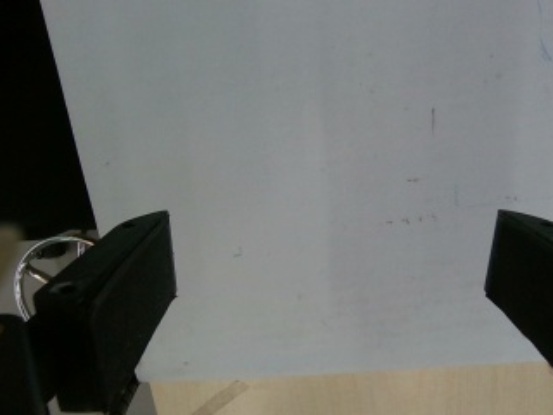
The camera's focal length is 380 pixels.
<question>what depth is pixel (282,287) at
Tell me briefly.</question>
<answer>Roughly 10.4 inches from the viewpoint.</answer>
<question>depth from camera for pixel (434,109)
Tell me briefly.</question>
<answer>Depth: 8.8 inches.</answer>
<question>Tell me how far into the scene pixel (483,267) sits, measured from the camera. Tell me briefly.</question>
<answer>9.7 inches, roughly.</answer>
